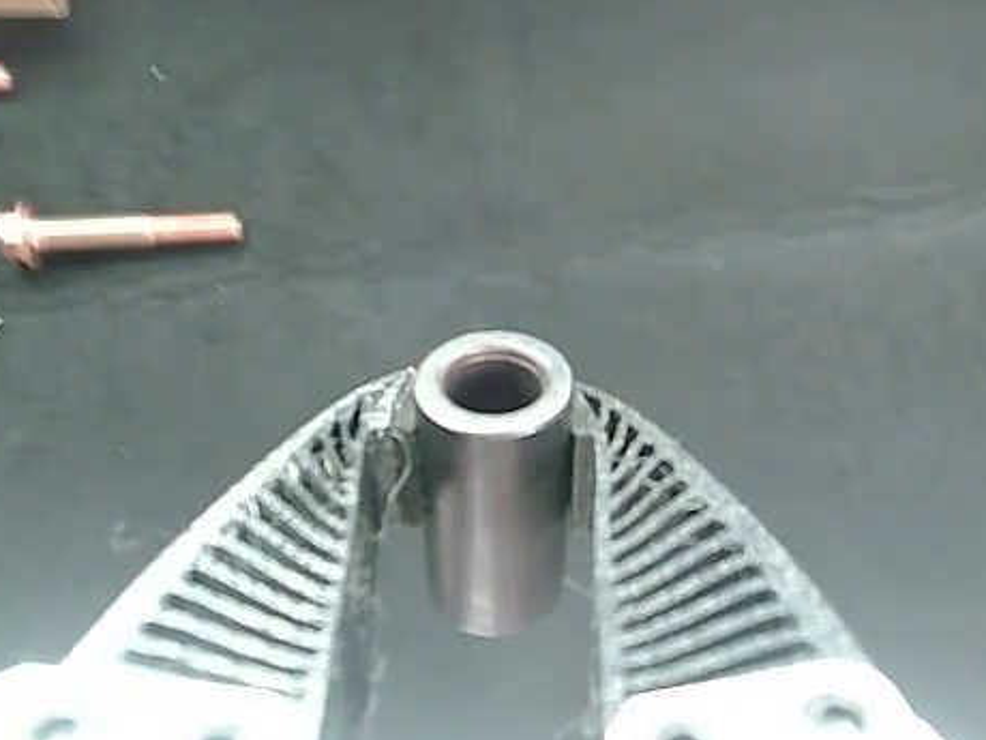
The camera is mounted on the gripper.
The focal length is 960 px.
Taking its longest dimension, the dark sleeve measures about 4 centimetres.
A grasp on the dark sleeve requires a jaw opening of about 2 centimetres.
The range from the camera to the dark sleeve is 13 centimetres.
